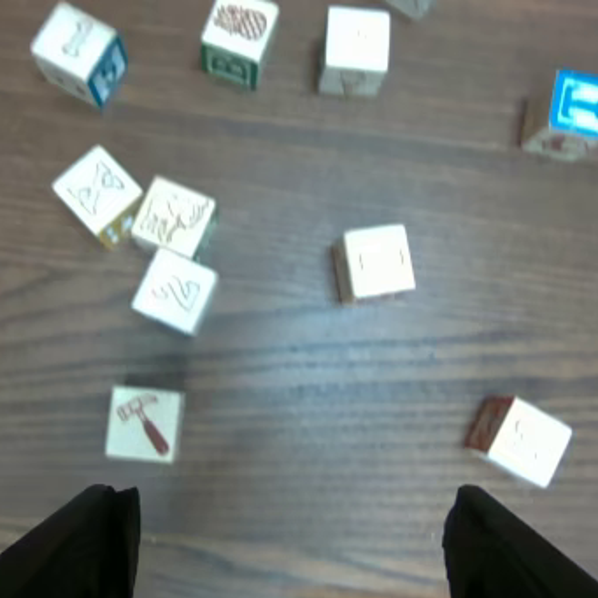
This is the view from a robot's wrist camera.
Suppose the brown-sided cube at (x=519, y=437) leans over sideways onto the hammer-print cube at (x=142, y=423). Which side of the brown-sided cube at (x=519, y=437) should be propped, left or right, camera's view? -> left
If a tool must reach the hammer-print cube at (x=142, y=423) from the side facing the brown-sided cube at (x=519, y=437), is that left or right, from the camera's view? -> right
